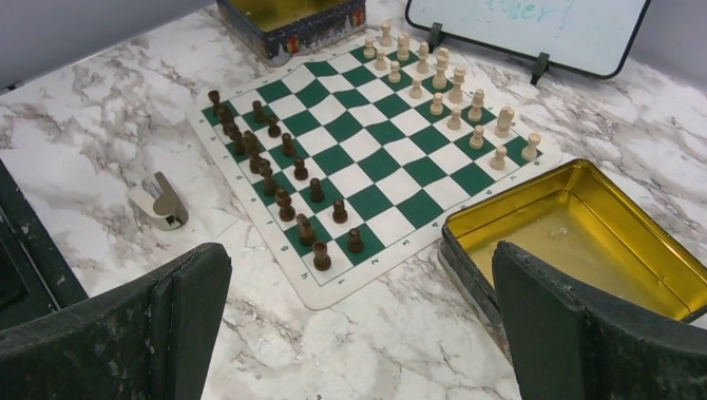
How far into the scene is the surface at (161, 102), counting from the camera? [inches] 23.5
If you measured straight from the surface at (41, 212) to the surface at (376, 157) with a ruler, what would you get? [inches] 14.2
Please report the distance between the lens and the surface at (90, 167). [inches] 20.9
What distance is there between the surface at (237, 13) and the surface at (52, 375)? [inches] 25.1
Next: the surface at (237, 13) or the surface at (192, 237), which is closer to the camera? surface at (192, 237)
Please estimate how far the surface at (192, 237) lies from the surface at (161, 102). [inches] 8.9
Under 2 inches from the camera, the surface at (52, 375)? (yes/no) no
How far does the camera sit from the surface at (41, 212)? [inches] 19.5
